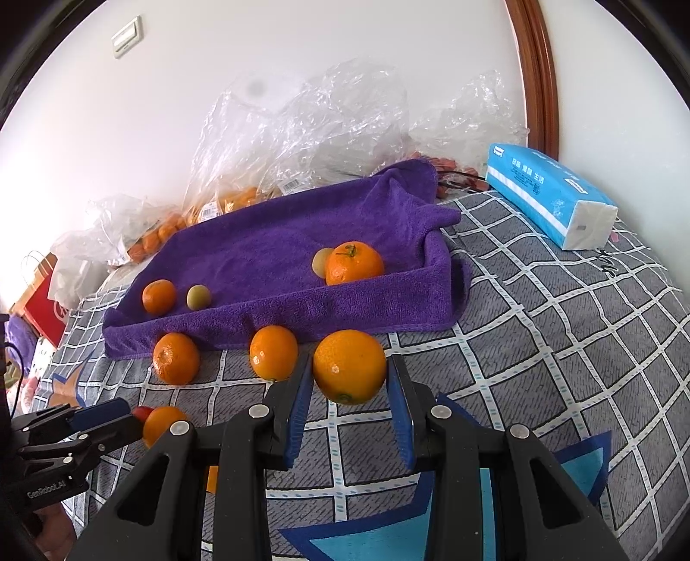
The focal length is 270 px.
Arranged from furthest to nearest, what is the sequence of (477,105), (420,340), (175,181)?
(175,181) > (477,105) > (420,340)

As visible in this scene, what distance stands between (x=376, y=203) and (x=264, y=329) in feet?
0.657

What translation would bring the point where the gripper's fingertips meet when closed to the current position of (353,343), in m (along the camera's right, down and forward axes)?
(0.000, -0.016, -0.018)

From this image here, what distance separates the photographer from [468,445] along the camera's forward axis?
0.061 metres

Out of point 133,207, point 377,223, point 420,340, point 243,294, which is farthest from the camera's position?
point 133,207

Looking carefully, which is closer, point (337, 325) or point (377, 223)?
point (337, 325)

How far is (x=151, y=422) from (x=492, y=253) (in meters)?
0.294

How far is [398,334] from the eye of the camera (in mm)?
168

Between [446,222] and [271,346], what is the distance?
0.155m

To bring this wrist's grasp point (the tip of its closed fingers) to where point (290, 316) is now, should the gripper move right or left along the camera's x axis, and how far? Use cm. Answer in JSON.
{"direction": "left", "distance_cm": 4.0}

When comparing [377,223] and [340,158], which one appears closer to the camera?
[377,223]

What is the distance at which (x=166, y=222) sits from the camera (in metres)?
0.418

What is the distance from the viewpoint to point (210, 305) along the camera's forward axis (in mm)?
231

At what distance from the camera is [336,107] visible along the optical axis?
26.4cm

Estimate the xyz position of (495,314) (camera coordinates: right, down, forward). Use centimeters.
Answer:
(9.4, 1.3, 15.5)

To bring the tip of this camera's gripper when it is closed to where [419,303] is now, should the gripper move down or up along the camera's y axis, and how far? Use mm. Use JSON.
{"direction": "up", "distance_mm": 31}

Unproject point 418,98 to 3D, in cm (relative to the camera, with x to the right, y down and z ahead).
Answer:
(12.3, -35.2, 37.2)

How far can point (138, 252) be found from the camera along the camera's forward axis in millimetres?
378

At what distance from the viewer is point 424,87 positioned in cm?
35.8

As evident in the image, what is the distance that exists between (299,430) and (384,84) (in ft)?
1.094

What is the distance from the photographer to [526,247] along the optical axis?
0.621 feet

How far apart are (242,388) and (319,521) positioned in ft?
0.334

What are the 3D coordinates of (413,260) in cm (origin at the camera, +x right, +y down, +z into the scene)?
(5.1, -2.8, 20.9)

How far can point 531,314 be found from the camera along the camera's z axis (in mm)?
148

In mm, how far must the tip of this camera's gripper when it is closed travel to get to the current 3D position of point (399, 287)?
58

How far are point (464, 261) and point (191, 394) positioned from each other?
0.230 m

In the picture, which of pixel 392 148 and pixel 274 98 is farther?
pixel 274 98
